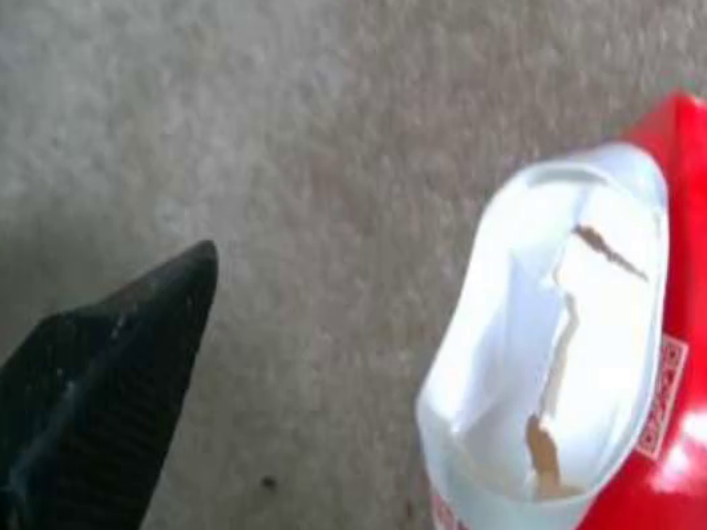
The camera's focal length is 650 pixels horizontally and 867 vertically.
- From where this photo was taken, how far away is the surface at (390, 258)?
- About 248 mm from the camera.
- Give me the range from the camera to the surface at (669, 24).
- 226 mm or so.
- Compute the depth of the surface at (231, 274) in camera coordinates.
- The surface at (231, 274) sits about 273 mm away.
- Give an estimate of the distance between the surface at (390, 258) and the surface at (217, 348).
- 75 mm or so.
